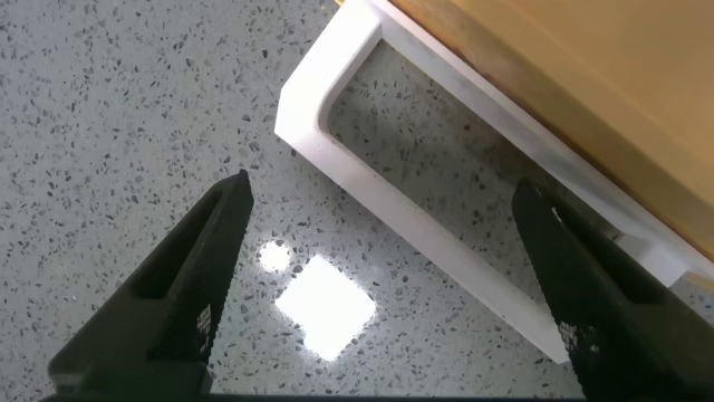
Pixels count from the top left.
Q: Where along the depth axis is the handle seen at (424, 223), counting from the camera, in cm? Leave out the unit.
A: 12.8
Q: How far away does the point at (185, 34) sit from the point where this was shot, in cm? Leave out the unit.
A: 17.2
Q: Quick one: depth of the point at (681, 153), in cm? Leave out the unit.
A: 8.4
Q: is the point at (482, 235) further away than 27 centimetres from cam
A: Nope
